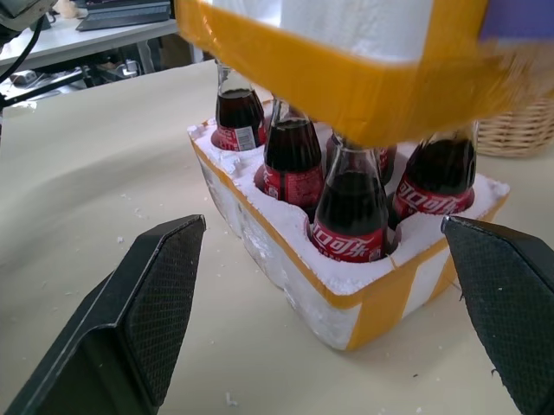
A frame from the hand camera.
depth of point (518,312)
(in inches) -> about 2.7 inches
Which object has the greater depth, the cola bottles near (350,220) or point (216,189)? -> point (216,189)
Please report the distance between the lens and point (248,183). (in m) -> about 0.290 metres
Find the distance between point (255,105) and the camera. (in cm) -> about 33.2 centimetres
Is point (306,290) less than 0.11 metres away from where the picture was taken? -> no
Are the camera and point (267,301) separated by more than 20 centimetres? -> yes
